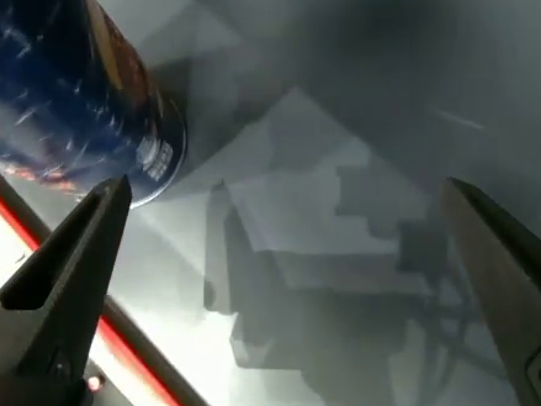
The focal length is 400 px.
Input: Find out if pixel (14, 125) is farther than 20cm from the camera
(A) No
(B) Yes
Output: (A) No
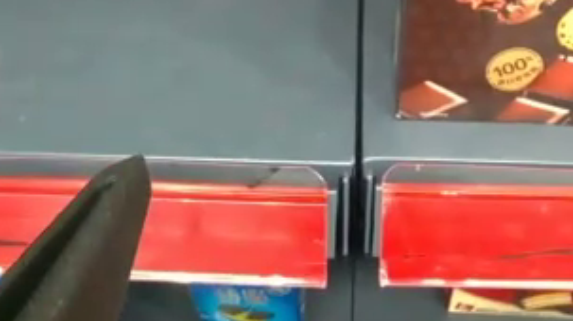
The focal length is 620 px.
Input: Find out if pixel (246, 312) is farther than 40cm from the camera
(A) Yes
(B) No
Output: (A) Yes
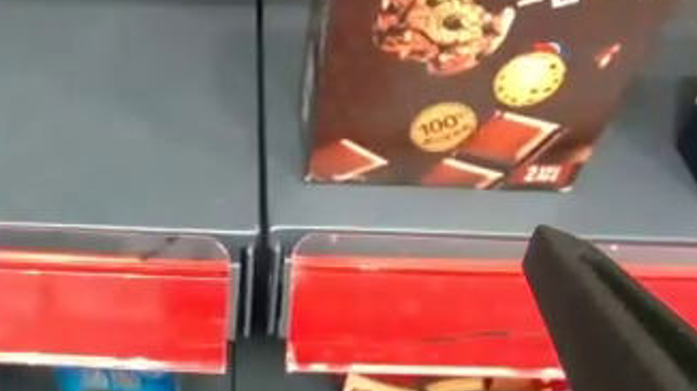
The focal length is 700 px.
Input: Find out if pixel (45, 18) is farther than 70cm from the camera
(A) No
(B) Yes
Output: (A) No
